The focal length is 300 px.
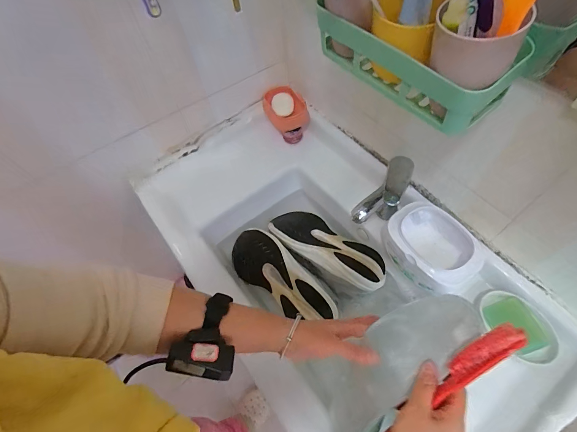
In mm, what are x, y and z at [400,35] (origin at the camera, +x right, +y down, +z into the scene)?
(121, -195, 325)

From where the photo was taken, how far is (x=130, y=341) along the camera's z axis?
0.337 metres

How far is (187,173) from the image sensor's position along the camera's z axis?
0.759 m

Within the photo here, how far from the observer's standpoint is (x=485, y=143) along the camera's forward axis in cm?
42.6

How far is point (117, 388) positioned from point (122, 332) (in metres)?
0.095

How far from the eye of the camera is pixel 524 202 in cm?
43.2

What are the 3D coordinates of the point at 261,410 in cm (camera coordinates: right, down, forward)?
(-9.1, 67.4, 105.2)

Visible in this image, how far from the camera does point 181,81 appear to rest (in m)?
0.645

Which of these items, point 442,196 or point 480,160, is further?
point 442,196

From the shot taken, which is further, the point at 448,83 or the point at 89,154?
the point at 89,154

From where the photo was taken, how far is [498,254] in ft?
1.734

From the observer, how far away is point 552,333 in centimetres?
46.1

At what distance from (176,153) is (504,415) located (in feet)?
2.632

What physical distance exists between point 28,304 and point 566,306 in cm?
69.9

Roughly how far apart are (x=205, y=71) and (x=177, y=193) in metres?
0.283

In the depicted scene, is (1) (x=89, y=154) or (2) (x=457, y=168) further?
(1) (x=89, y=154)

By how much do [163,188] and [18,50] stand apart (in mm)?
334

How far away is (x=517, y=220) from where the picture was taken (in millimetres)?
457

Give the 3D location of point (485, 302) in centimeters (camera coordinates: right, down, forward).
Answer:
(34.5, 15.1, 51.5)

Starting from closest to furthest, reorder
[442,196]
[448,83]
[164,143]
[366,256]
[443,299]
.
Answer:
[448,83], [443,299], [442,196], [366,256], [164,143]

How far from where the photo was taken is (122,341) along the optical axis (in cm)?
33.4

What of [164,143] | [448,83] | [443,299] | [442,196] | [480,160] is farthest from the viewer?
[164,143]

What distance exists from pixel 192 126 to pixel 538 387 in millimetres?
814
